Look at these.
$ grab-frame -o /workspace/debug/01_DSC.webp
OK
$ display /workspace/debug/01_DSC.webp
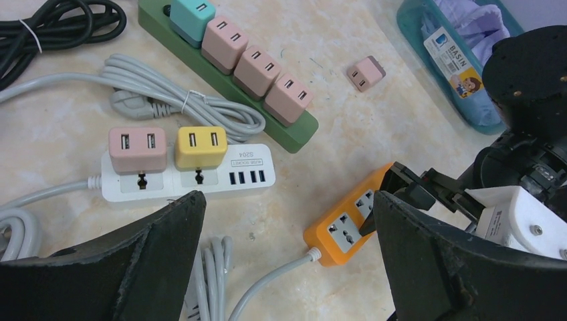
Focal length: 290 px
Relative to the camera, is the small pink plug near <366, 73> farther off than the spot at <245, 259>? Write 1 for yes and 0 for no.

1

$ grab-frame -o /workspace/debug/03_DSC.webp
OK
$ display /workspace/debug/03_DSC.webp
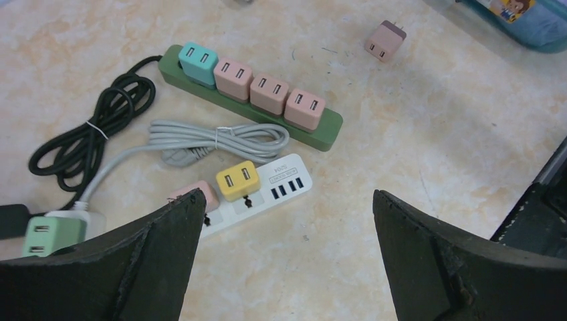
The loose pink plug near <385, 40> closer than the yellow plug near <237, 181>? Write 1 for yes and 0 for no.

0

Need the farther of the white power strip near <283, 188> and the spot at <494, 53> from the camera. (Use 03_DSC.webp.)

the spot at <494, 53>

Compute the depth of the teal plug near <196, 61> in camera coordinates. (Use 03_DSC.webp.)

around 321 mm

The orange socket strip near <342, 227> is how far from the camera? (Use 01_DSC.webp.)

around 312 mm

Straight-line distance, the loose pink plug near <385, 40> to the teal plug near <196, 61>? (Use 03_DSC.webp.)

around 265 mm

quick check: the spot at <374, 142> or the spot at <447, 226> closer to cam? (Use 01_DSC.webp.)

the spot at <447, 226>

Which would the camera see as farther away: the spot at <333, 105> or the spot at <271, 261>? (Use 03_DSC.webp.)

the spot at <333, 105>

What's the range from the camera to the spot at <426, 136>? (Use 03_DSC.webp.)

around 399 mm

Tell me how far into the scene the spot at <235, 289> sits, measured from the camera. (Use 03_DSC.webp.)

around 325 mm

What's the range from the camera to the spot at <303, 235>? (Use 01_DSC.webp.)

around 326 mm

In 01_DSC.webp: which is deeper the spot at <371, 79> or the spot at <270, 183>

the spot at <371, 79>

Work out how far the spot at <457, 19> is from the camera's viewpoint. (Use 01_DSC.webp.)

around 525 mm

